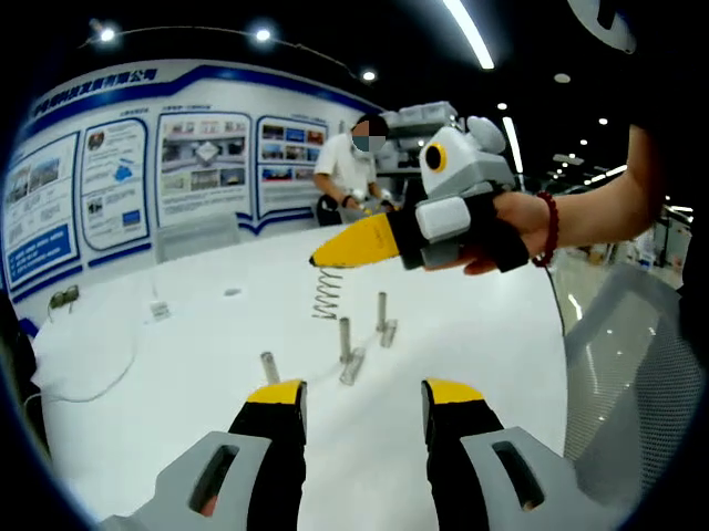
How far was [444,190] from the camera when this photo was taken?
187mm

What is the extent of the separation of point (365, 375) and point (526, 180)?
5.826m

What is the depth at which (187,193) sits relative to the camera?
5.140ft

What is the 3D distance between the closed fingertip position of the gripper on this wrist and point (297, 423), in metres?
0.052

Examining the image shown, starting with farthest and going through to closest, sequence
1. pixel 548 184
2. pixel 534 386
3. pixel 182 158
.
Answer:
1. pixel 548 184
2. pixel 182 158
3. pixel 534 386

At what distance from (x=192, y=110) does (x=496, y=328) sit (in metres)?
2.504

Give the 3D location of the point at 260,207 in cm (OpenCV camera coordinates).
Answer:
(-101.1, -65.7, 219.9)

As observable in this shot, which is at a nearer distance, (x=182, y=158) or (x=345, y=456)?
(x=345, y=456)

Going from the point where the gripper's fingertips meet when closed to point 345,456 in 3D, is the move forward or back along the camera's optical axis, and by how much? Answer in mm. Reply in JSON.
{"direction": "forward", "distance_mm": 32}

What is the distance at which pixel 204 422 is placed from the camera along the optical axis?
158mm

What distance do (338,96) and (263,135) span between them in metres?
1.325

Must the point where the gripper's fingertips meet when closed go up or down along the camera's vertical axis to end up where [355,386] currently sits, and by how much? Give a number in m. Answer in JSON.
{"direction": "down", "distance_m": 0.065}

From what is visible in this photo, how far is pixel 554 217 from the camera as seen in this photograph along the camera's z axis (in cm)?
15.5

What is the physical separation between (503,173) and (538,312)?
1.109ft

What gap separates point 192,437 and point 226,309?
0.931ft

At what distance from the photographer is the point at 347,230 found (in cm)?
13.0

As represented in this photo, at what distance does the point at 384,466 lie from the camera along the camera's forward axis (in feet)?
0.449

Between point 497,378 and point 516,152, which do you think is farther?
point 516,152

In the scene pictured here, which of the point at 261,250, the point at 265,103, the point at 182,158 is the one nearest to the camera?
the point at 261,250

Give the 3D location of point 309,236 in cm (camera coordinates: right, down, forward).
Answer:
(-24.8, -17.5, 114.2)

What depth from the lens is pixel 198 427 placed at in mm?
150

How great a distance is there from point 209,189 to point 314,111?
5.158 ft

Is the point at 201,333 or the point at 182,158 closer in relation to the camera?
the point at 201,333

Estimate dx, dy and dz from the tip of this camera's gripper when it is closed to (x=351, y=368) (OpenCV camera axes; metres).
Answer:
(-0.012, 0.053, 0.136)

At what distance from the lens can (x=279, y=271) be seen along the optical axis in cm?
60.2

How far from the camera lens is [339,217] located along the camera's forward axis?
1646 millimetres

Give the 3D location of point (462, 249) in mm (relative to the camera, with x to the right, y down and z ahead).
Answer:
(90, -19, 192)
